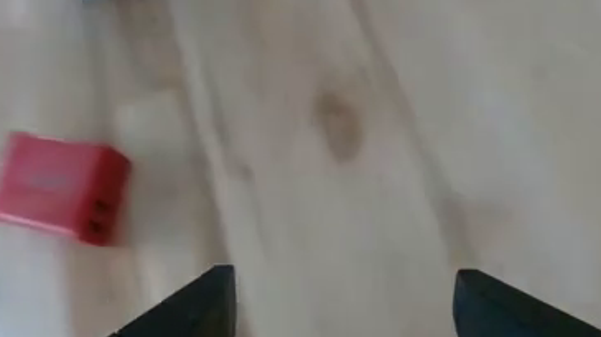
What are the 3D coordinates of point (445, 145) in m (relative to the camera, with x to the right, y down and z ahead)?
(0.061, -0.009, 0.226)

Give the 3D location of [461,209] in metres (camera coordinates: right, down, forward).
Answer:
(0.065, 0.017, 0.214)

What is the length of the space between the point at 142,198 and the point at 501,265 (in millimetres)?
165

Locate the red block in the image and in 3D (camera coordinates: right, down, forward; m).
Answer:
(60, 188), at (-0.109, 0.009, 0.241)

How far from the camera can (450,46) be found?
24.1cm

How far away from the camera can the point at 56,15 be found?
31.8cm

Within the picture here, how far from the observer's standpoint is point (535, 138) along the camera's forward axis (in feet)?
0.709

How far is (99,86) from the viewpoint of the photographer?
29.1cm

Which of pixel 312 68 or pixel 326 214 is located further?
pixel 312 68

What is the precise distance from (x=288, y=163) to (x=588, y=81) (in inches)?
5.06

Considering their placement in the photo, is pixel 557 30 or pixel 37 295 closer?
pixel 557 30

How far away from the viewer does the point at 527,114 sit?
0.723 feet

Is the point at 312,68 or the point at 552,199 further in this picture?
the point at 312,68

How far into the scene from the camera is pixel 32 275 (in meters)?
0.261

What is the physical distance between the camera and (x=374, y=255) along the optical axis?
0.218 metres

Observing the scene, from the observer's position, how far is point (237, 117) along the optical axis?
0.259 metres

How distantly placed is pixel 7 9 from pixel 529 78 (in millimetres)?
302

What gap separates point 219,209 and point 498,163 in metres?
0.122
